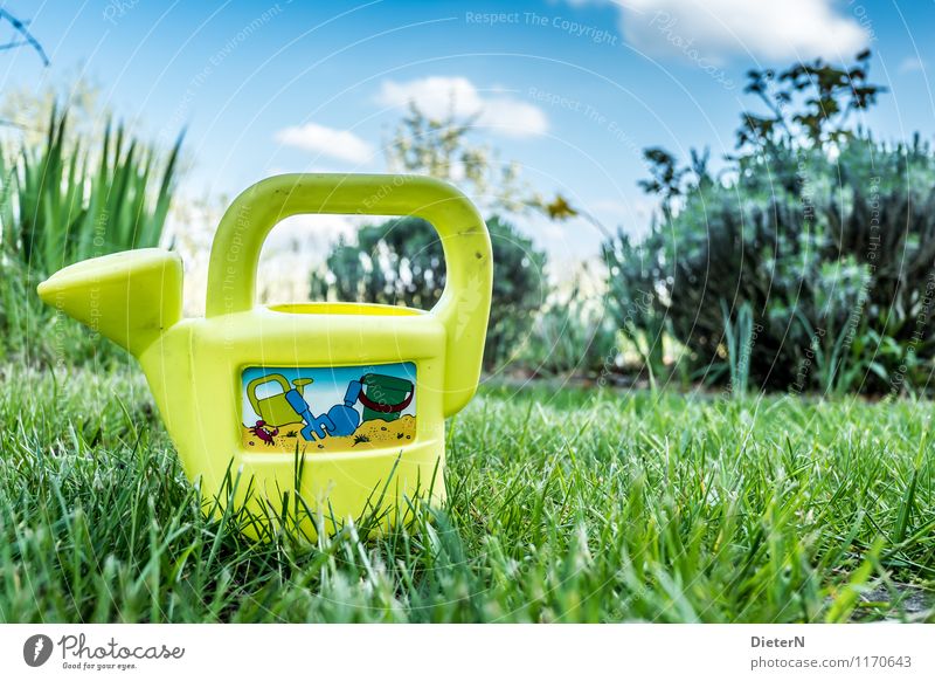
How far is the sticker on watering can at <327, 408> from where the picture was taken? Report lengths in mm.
roughly 601 mm

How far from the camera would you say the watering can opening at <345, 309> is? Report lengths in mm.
roughly 671 mm

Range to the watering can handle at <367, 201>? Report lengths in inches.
roughly 24.3 in

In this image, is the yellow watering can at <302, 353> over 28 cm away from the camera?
yes

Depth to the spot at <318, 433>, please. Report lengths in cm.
roughly 60.3 cm

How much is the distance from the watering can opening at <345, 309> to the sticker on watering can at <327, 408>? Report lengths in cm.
roughly 8.8 cm

